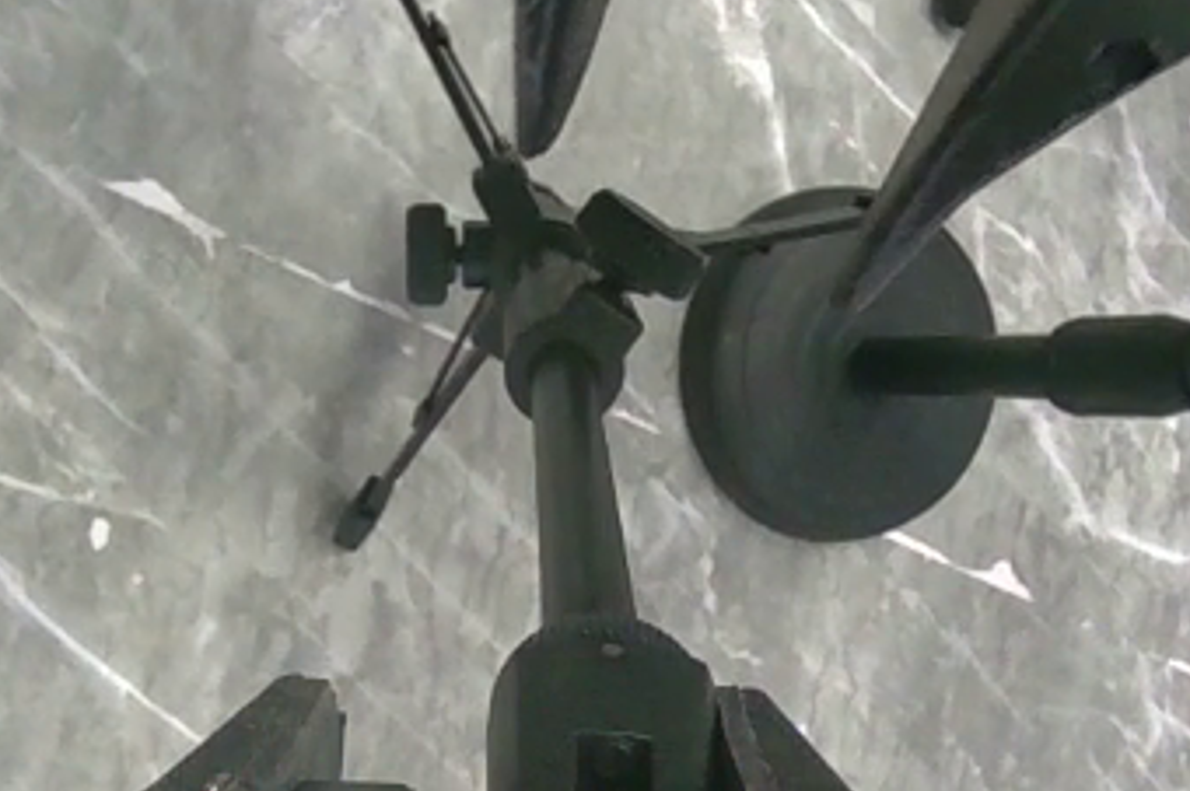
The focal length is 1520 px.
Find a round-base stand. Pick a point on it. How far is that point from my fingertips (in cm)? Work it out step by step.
Where the fingertips would meet: at (518, 723), depth ≈ 14.9 cm
Round-base stand: at (831, 460), depth ≈ 46.8 cm
Ahead = object depth - fingertip depth = 46.8 - 14.9 = 31.9 cm
Right of the fingertips ≈ 8.4 cm
Down from the fingertips ≈ -4.1 cm
Total distance = √(ahead² + right² + down²) = √(31.9² + 8.4² + (-4.1)²) = 33.2 cm
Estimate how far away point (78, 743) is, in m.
0.399
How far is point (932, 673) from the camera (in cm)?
51.1
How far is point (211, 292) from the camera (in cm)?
40.1
